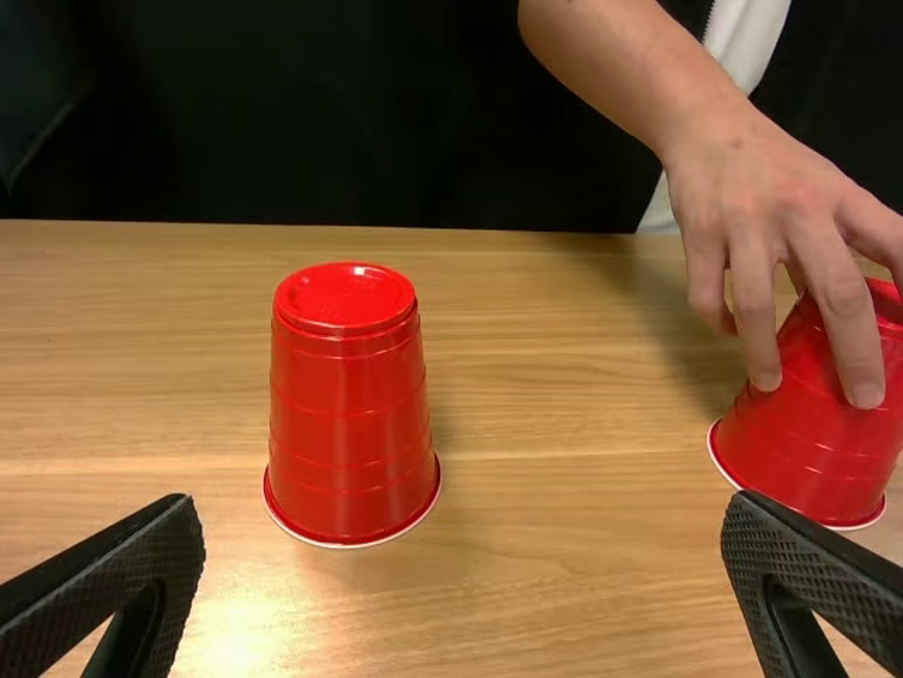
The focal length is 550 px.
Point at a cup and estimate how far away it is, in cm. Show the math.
Pixel: (353, 472)
Opposite edges: (352, 263), (352, 547)
Size in pixels = 547 - 263 = 284 px
Actual size ~ 13.5 cm
Distance from the camera = focal length * actual size / size in pixels = 550 * 13.5 / 284 = 26.1 cm
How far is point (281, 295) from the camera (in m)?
0.233
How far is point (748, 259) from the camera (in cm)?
28.3
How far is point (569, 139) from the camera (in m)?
0.603
